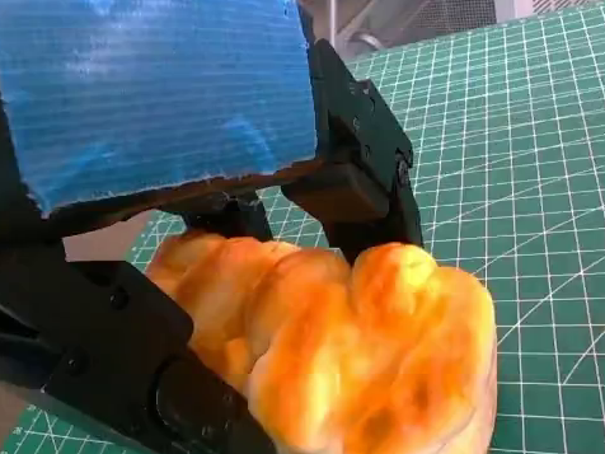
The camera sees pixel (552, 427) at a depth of 0.123 m.
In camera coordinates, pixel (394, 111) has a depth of 0.264 m.
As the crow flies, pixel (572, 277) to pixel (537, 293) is 0.012 m.
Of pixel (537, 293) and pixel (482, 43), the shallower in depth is pixel (537, 293).
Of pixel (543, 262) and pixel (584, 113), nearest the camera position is pixel (543, 262).
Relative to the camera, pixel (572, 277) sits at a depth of 0.154 m.
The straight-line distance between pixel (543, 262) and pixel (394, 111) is 0.128 m.
